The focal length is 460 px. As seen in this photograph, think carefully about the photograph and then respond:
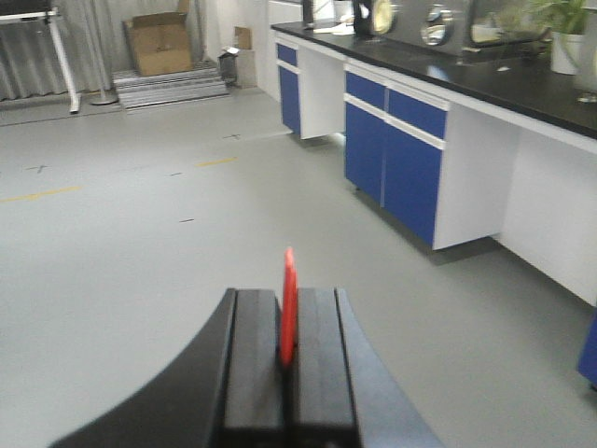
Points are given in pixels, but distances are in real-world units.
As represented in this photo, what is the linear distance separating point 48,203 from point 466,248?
6.861 ft

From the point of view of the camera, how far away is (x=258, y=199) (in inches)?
94.80

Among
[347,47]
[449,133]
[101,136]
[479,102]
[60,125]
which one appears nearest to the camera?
[479,102]

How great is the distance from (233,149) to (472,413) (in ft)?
7.251

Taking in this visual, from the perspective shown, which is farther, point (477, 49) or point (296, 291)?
point (477, 49)

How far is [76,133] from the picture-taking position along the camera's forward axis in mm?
3487

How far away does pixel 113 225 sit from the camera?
2225mm

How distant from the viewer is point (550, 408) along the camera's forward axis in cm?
123.9

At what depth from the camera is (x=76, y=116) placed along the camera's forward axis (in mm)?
3901

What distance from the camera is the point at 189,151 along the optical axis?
306.0cm

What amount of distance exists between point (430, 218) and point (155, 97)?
3.049 metres

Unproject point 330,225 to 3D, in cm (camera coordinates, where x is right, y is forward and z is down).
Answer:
(20.2, 213.9, 10.1)

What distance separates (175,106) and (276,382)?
4163 mm

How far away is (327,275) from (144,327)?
69.7 centimetres

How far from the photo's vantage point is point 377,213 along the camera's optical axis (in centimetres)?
222.2

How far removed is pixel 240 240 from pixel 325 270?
436mm

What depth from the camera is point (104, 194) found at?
2.533 metres

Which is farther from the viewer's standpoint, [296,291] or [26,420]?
[26,420]

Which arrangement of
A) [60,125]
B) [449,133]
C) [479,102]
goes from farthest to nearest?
1. [60,125]
2. [449,133]
3. [479,102]

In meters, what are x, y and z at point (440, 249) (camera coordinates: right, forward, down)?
(0.639, 1.924, 0.191)

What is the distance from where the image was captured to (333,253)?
76.03 inches

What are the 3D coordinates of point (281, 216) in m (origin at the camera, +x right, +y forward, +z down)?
(-0.029, 2.232, 0.060)

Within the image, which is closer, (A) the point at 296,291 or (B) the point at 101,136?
(A) the point at 296,291
